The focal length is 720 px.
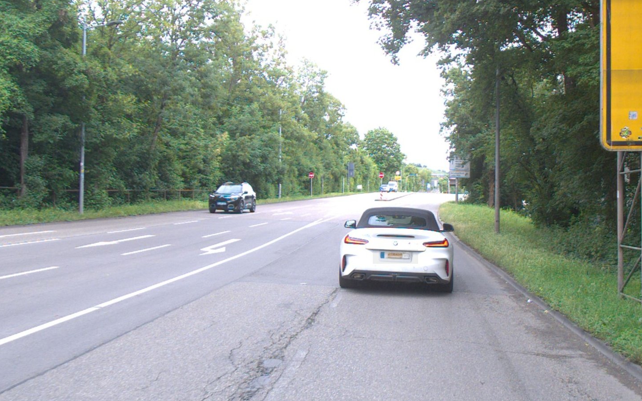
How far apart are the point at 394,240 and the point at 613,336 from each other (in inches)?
156

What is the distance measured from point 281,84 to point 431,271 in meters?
57.5

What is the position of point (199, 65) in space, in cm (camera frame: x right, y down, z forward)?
(-629, -668, 3715)

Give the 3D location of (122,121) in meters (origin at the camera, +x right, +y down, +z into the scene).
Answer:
(-10.74, -4.10, 38.87)

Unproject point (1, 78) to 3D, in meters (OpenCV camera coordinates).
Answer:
(-10.54, -3.84, 23.62)

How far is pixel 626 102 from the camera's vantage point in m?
9.33

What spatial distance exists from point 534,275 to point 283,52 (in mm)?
60830

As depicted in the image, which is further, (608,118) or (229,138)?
(229,138)

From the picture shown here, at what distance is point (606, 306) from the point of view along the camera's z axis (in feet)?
27.9

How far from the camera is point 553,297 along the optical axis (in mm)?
9922

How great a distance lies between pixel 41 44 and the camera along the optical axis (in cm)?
2454

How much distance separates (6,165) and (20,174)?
1.55m

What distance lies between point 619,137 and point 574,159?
25.3ft

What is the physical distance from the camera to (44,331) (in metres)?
7.61

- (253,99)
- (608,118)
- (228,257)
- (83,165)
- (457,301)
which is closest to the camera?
(608,118)

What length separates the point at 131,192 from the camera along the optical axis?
37.5m

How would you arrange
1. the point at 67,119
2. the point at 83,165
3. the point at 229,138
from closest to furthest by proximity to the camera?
the point at 67,119 < the point at 83,165 < the point at 229,138

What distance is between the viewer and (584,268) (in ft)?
41.6

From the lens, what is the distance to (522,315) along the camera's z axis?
31.3 feet

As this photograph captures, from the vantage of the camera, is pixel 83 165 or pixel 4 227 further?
pixel 83 165

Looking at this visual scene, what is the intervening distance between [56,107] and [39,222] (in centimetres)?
593

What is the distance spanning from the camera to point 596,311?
8.32 metres

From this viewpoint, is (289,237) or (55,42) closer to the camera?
(289,237)
